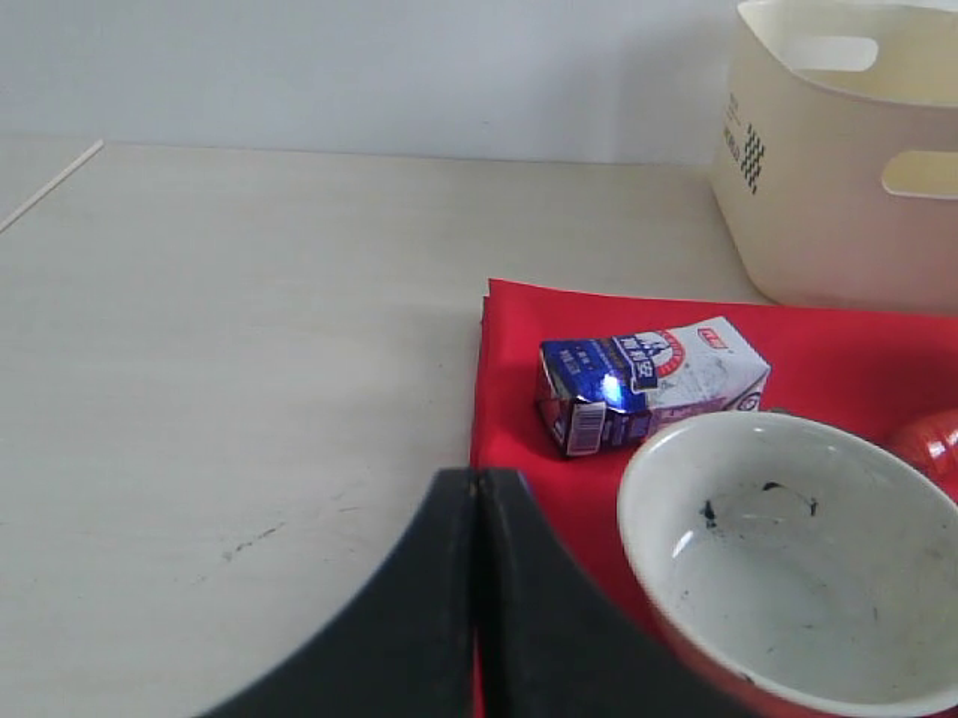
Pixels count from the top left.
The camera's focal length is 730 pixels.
does the tool need to go right to center on the bowl at (794,555) -> Yes.
Would moving the gripper 200 millimetres in its pointing direction leave it still before the bowl at (794,555)? -> No.
